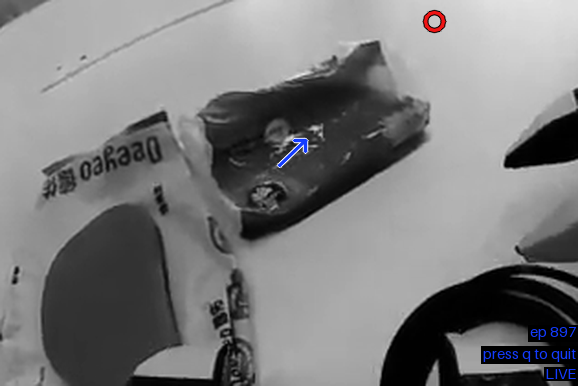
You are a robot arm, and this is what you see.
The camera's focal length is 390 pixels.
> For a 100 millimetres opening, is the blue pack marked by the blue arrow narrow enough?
Yep.
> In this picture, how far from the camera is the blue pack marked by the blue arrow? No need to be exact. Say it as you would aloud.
Two hundred twenty-two millimetres.
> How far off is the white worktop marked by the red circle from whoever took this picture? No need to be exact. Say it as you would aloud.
Three hundred sixty-four millimetres.
